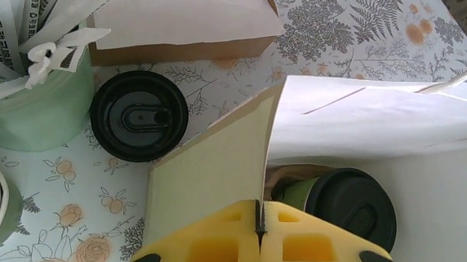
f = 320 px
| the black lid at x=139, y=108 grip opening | 8.9 centimetres |
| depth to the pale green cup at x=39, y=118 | 21.0 centimetres |
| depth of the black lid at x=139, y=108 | 32.3 centimetres |
